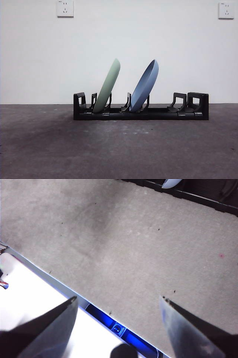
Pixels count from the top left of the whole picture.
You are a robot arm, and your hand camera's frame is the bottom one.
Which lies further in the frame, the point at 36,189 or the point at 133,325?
the point at 36,189

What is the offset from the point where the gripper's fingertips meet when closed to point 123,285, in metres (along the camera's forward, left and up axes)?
(0.292, -0.002, -0.018)

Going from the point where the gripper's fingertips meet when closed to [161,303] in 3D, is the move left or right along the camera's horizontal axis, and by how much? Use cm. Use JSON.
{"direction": "right", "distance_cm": 3.2}

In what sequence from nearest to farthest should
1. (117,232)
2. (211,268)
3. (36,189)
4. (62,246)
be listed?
(211,268), (117,232), (62,246), (36,189)

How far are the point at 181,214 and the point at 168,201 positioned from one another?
55 mm

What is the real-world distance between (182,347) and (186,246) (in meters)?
0.349

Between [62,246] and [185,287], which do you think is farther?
[62,246]

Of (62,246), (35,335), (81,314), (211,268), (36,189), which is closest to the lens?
(35,335)

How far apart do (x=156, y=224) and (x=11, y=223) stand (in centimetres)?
49.6

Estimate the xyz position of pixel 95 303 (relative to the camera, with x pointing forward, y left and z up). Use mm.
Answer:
(430, 69, -91)

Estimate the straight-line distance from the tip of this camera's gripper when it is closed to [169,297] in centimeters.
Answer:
28.1

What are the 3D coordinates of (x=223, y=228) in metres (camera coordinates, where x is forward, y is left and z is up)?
(0.400, -0.241, 0.095)

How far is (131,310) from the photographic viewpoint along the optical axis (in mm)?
403

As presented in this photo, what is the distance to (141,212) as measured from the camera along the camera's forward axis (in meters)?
0.468

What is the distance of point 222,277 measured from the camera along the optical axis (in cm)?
37.2

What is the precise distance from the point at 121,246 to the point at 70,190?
0.905ft

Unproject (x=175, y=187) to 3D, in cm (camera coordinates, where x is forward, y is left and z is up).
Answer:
(43.7, -13.8, 20.8)

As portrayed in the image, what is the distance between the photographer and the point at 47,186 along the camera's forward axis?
1.935 feet

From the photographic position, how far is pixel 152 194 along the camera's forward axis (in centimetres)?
47.5

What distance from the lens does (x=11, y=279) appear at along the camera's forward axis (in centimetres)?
51.6

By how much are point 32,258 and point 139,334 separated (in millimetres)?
391

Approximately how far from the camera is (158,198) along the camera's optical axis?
18.39 inches

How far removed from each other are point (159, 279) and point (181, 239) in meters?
0.115

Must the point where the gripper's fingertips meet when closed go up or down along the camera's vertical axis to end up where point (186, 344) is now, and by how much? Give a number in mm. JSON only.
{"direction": "down", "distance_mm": 17}

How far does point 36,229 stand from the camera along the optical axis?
0.548 meters

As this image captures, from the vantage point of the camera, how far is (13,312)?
0.481m

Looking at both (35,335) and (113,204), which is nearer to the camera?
(35,335)
